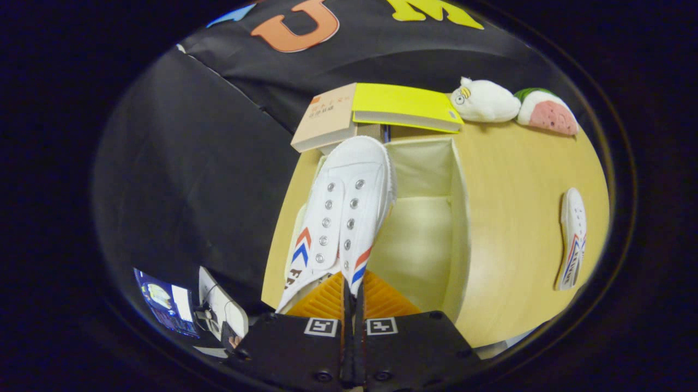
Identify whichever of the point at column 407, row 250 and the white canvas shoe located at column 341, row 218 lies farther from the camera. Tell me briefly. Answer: The point at column 407, row 250 is farther.
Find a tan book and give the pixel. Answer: column 327, row 117
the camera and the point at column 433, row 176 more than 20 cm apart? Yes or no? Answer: Yes
